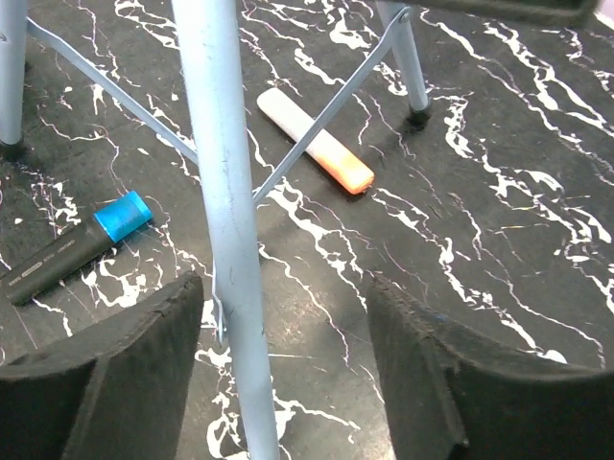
depth order the spot at pixel (255, 28) vs the spot at pixel (432, 333) - farther	spot at pixel (255, 28)
closest to lens, the spot at pixel (561, 45) or the spot at pixel (103, 323)	spot at pixel (103, 323)
the spot at pixel (5, 246) depth from viewpoint (millimetres)	278
